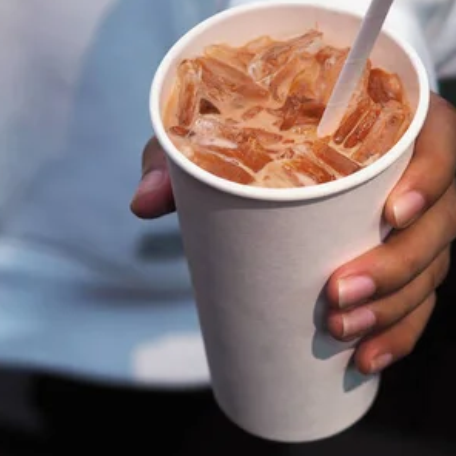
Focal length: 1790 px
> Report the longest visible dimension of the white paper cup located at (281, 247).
About 15.1 cm
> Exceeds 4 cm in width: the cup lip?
Yes
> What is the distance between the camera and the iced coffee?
About 62.5 cm
